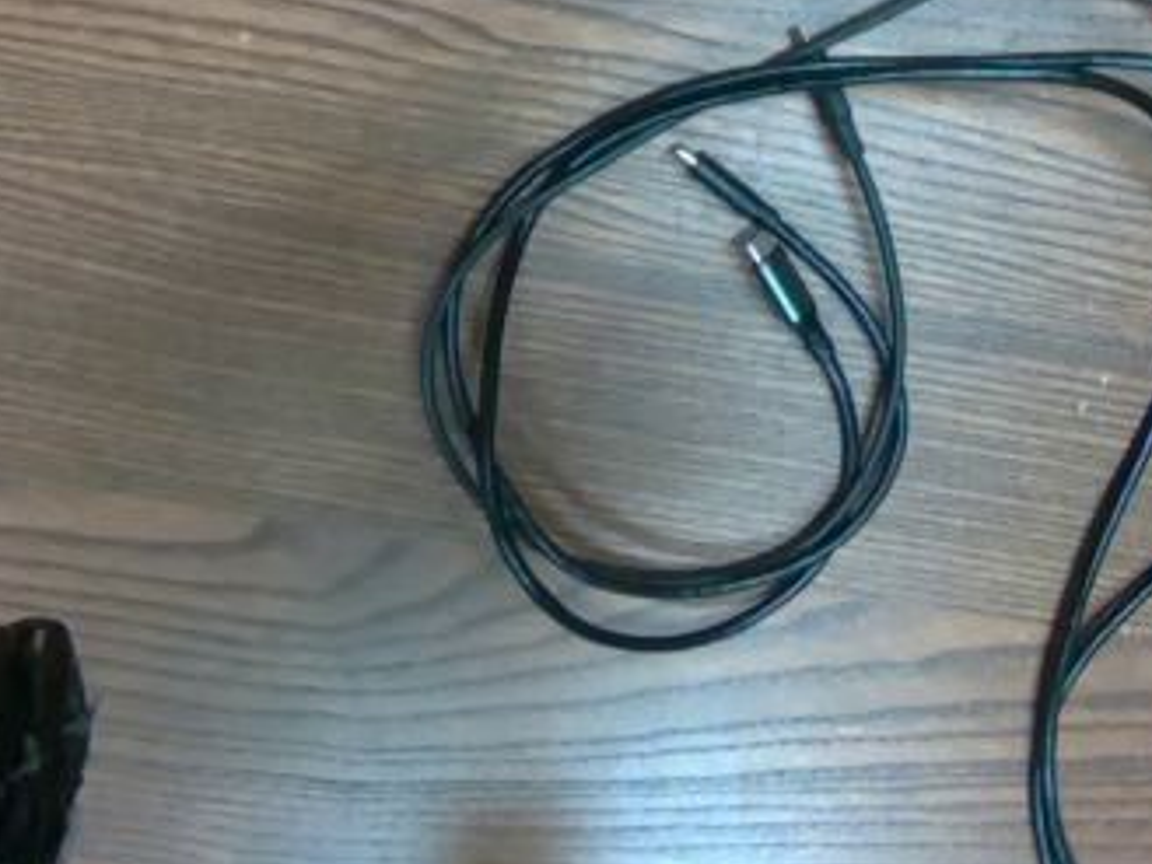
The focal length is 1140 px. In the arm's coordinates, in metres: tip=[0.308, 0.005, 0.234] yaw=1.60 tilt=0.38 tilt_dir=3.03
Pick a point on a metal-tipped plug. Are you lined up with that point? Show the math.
Metal-tipped plug: pixel (772, 264)
Spot straight below the gripper: (599, 333)
Offset right in the image ~ 0.050 m
Offset up in the image ~ 0.022 m
Image right, in the arm's axes = (cos(yaw), sin(yaw)) = (cos(1.60), sin(1.60)) = (-0.029, 1.000)
Image up, in the arm's axes = (-sin(yaw), cos(yaw)) = (-1.000, -0.029)
Move = offset right * image right + offset up * image up = 0.050 * (-0.029, 1.000) + 0.022 * (-1.000, -0.029) = (-0.023, 0.049) m
Target = tip + move = (0.308, 0.005) + (-0.023, 0.049) = (0.285, 0.054) m
Distance to move = sqrt((-0.023)**2 + 0.049**2) = 0.054 m
Lined up (within 0.02 m)? 0.054 >= 0.02, so no
